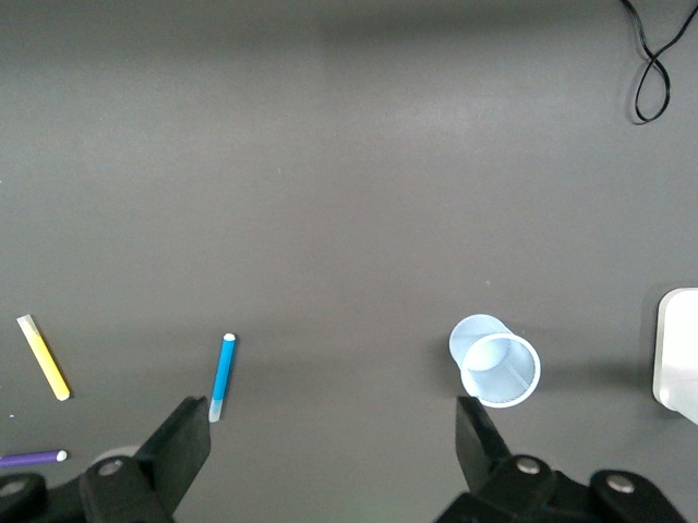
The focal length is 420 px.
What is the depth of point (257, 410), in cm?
60.2
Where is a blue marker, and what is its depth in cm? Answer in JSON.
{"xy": [229, 340], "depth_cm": 57.5}
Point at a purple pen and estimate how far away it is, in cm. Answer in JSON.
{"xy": [35, 458], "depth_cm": 62.2}
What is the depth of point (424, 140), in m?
0.529
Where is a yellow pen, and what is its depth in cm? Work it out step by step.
Position in the image: (27, 326)
Opposite edges: (22, 316), (65, 399)
Size in pixels = √((65 − 22)² + (399 − 316)²) = 93 px
Actual size ≈ 13.2 cm
Depth = focal length × actual size ÷ size in pixels = 420 × 13.2 ÷ 93 = 59.6 cm
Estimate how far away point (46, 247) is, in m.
0.570
